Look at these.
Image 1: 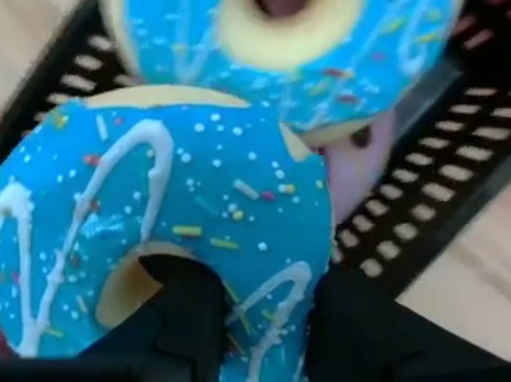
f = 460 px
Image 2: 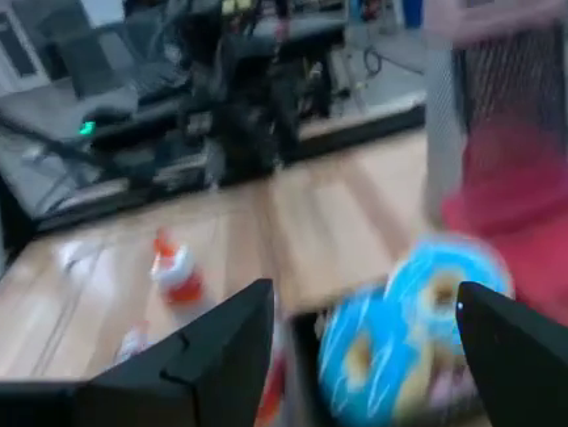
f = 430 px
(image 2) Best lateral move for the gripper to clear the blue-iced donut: left.
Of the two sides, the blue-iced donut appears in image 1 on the left.
